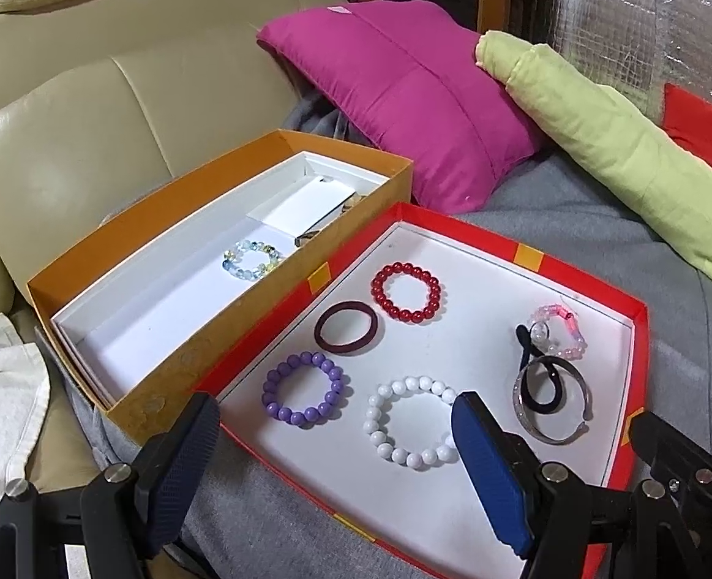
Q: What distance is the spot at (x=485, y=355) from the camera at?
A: approx. 10.2 inches
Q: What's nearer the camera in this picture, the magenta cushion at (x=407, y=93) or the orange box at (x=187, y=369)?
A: the orange box
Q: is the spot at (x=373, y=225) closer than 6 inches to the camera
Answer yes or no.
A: no
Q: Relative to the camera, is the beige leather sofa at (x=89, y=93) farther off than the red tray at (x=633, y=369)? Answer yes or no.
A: yes
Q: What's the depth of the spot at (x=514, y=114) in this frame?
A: approx. 17.4 inches
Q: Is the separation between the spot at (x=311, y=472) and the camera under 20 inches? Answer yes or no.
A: yes
